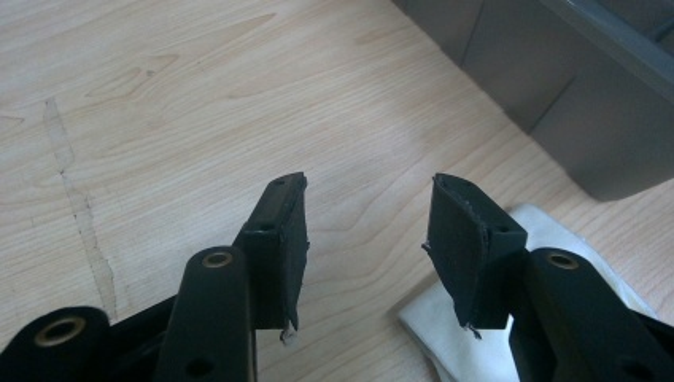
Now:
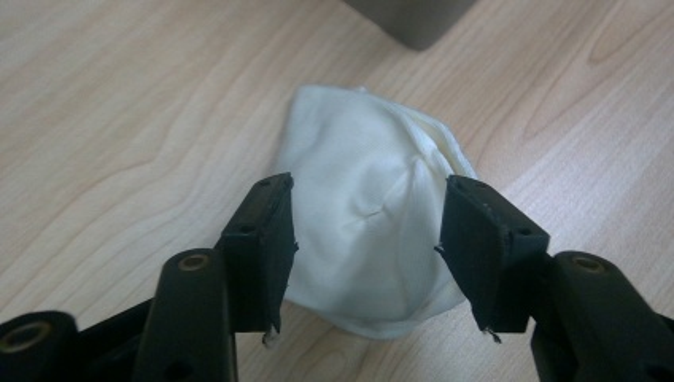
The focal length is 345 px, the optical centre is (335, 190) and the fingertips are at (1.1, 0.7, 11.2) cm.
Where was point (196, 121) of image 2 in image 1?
[392, 207]
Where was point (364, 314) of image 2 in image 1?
out of view
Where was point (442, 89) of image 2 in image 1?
[619, 241]
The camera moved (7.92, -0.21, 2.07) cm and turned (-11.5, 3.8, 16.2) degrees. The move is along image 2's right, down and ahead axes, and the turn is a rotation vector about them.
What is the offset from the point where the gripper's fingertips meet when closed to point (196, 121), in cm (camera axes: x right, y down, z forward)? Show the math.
In image 1: (392, 207)
Lens distortion: small
Corrected for the turn = (392, 207) rotated by (11.5, -3.8, -16.2) degrees = (362, 125)
Disparity in x = 362 − 196 = 166 px
Pixels from centre = 362 − 335 = 27 px
Depth = (focal length × move right − pixels from centre × move ahead) / disparity = (345 × 7.92 − 27 × 2.07) / 166 = (2732.4 − 55.89) / 166 = 2676.51 / 166 = 16.1 cm
Right of the camera = (x − centre x) × depth / focal length = (196 − 335) × 16.1 / 345 = -6.5 cm
Down from the camera = (y − centre y) × depth / focal length = (121 − 190) × 16.1 / 345 = -3.2 cm
Offset = (right, down, depth) − fingertips = (-6.5, -3.2, 16.1) − (1.1, 0.7, 11.2) = (-7.6, -3.9, 4.9) cm
Between the fingers? no
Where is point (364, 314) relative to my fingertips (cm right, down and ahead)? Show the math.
In image 1: out of view, so can't triangulate
Estimated depth ≈ 12.1 cm
Right of the camera = (x − centre x) × depth / focal length = (364 − 335) × 12.1 / 345 = 1.0 cm
Down from the camera = (y − centre y) × depth / focal length = (314 − 190) × 12.1 / 345 = 4.3 cm
Offset = (right, down, depth) − fingertips = (1.0, 4.3, 12.1) − (1.1, 0.7, 11.2) = (-0.1, 3.6, 0.9) cm
Between the fingers? no
